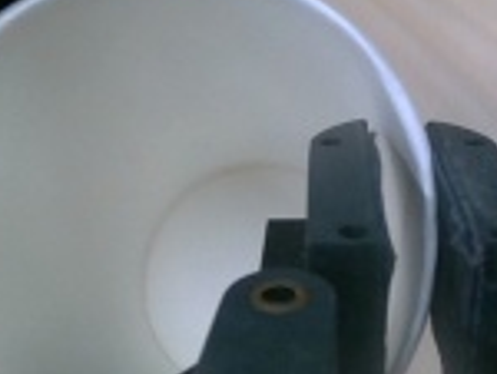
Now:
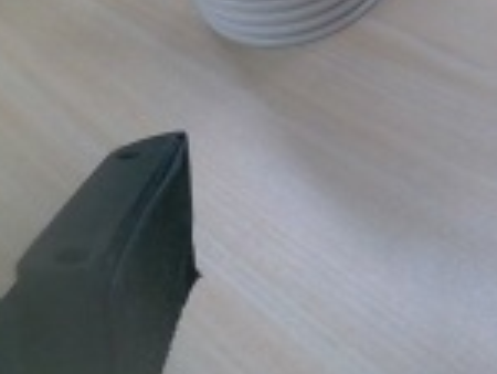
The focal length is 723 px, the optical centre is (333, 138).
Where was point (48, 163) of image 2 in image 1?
hidden
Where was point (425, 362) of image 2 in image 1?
out of view
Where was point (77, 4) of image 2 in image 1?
out of view
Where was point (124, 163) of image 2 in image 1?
on the gripper
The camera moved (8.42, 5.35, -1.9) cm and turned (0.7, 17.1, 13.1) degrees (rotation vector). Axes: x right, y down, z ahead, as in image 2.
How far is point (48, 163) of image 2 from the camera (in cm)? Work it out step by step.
In image 1: hidden, so can't triangulate
Estimated depth ≈ 22.4 cm
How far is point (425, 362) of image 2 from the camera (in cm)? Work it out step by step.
In image 1: out of view, so can't triangulate
Estimated depth ≈ 16.1 cm
